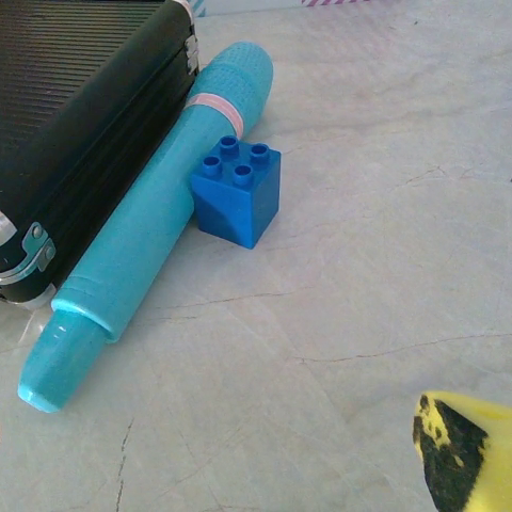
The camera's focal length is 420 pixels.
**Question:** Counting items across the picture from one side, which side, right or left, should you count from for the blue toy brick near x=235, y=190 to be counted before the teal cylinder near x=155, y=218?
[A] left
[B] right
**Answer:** B

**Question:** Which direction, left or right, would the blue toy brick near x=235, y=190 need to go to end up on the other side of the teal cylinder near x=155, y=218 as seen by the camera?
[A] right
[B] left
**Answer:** B

